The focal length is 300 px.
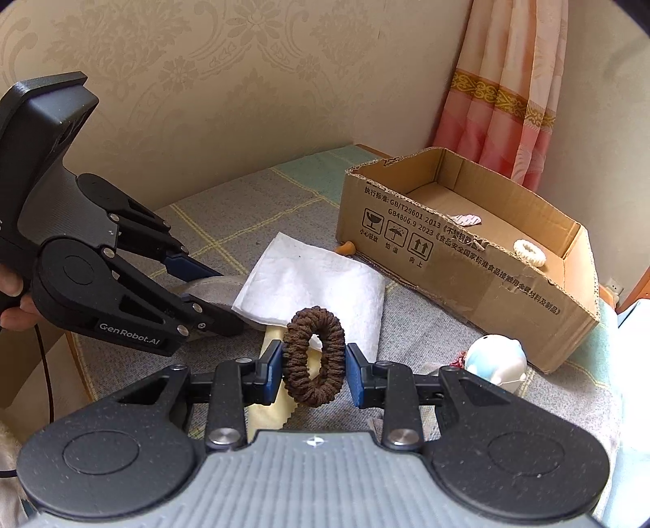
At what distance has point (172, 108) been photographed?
281 millimetres

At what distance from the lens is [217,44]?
262 mm

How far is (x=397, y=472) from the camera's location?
4.6 cm

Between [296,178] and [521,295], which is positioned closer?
[521,295]

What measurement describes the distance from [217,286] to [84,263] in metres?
0.102

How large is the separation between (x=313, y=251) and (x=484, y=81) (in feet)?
2.500

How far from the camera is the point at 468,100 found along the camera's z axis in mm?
649

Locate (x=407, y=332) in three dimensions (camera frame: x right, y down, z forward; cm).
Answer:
(7.4, 4.2, 23.0)

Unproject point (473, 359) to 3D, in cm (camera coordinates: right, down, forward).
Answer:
(11.0, 5.6, 18.3)

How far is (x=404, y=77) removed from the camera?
53.5cm

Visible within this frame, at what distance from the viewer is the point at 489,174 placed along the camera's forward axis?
0.367 metres

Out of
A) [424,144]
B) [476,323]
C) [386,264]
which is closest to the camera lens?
[476,323]

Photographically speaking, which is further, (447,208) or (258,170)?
(258,170)

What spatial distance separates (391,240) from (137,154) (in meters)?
0.293

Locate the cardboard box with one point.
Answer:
(467, 260)

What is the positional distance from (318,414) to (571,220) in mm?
413

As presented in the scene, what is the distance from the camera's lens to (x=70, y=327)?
3.77 inches

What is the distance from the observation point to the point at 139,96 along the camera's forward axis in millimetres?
243

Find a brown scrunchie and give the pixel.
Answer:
(315, 358)
